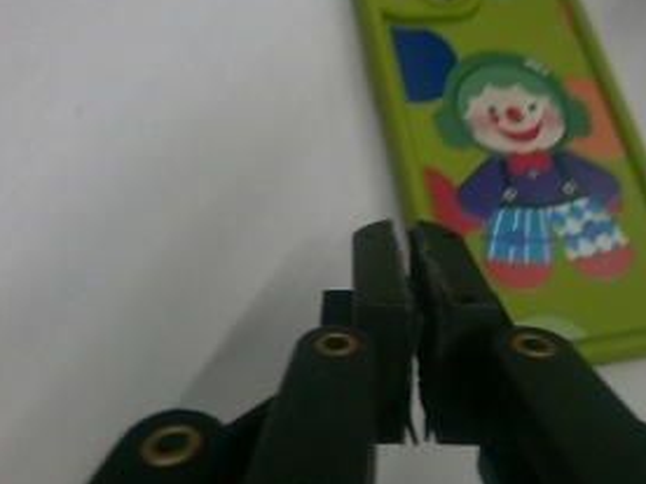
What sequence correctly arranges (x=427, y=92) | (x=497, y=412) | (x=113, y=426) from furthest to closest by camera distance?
(x=427, y=92), (x=113, y=426), (x=497, y=412)

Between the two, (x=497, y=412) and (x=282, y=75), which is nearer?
(x=497, y=412)

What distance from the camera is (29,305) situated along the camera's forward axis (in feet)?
0.441

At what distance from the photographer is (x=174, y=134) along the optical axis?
15.4 cm

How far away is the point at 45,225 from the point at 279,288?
0.216 feet

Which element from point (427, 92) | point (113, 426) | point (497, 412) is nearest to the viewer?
point (497, 412)

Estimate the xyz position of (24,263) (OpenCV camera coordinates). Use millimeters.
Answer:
(-78, 5, 139)

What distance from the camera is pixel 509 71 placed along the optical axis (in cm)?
15.3

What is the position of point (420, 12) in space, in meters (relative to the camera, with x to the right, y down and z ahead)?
(0.031, -0.074, 0.159)

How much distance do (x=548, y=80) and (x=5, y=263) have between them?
163mm

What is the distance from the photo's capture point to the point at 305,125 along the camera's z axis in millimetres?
156

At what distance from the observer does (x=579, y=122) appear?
0.146 m

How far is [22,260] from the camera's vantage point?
0.139 m

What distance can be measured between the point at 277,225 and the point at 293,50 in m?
0.063

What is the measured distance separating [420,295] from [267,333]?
0.057 meters

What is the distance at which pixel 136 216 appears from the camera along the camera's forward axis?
144 mm

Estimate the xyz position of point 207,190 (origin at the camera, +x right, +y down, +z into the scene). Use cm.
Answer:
(-3.3, -1.5, 14.7)

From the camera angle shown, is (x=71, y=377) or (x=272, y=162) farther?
(x=272, y=162)

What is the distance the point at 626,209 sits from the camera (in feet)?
0.446

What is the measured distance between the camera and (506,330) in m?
0.073

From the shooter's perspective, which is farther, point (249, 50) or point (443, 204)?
point (249, 50)

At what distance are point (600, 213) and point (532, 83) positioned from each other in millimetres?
46

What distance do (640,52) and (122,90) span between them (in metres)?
0.176
